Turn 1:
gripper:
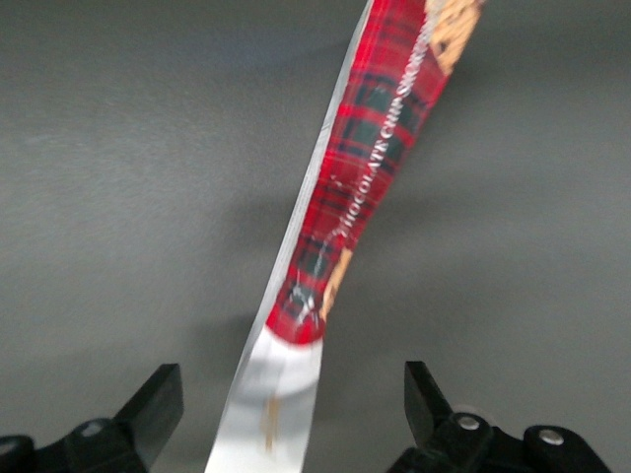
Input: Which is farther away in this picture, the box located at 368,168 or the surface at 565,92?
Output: surface at 565,92
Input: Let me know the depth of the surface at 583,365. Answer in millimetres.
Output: 293
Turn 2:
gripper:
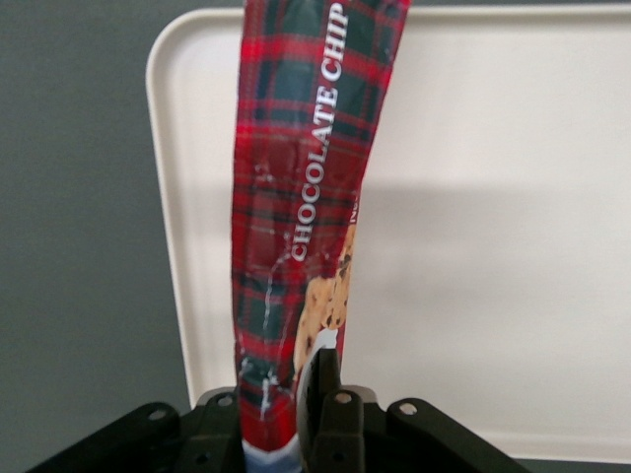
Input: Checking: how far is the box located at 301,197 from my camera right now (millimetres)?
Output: 94
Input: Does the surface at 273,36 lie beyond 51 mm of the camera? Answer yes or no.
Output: yes
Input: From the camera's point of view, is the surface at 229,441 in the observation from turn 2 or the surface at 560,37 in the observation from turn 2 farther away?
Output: surface at 560,37 in the observation from turn 2
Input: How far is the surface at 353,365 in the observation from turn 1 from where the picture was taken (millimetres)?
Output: 265
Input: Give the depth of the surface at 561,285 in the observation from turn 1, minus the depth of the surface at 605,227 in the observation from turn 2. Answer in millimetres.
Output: 58
